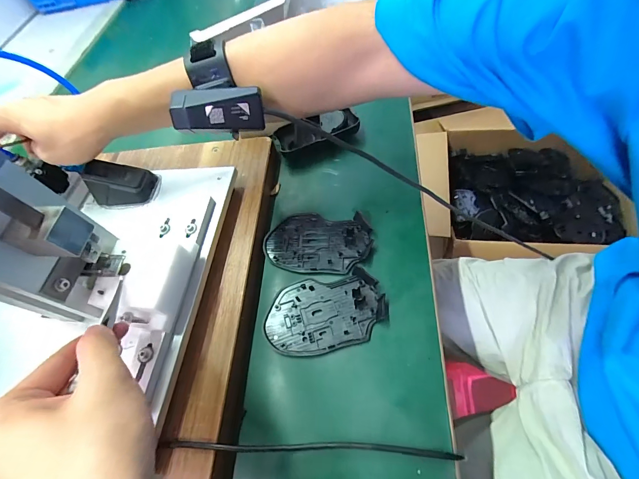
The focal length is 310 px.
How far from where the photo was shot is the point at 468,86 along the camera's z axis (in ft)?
0.76

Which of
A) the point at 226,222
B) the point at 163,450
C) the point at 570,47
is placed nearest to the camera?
the point at 570,47

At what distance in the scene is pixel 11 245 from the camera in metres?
0.20

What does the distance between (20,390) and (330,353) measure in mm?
211

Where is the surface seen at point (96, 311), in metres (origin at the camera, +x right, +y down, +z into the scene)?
(-0.186, 0.060, 0.259)

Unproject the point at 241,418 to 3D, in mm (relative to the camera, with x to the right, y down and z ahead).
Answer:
(-68, 157, 271)

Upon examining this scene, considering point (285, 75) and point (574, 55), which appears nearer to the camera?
point (574, 55)

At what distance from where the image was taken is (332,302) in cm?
31.0

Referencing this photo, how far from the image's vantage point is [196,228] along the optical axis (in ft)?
1.01

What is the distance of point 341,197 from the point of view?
380mm

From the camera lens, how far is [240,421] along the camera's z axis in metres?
0.27

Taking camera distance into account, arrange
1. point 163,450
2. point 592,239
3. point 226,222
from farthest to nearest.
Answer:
1. point 592,239
2. point 226,222
3. point 163,450

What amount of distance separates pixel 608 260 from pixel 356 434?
1.399ft

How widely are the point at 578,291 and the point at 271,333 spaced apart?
0.41 meters

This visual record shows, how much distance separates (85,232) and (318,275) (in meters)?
0.20

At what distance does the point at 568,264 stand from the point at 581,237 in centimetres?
42.8

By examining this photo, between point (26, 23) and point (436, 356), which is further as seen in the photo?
point (26, 23)

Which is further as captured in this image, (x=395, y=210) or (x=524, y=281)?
(x=524, y=281)

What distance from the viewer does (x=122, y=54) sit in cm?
98.9

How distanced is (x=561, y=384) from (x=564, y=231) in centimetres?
56.4

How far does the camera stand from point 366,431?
0.26 m

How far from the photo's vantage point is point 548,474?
32.9cm

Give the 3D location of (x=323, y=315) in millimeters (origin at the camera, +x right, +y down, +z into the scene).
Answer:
(3, 75, 305)
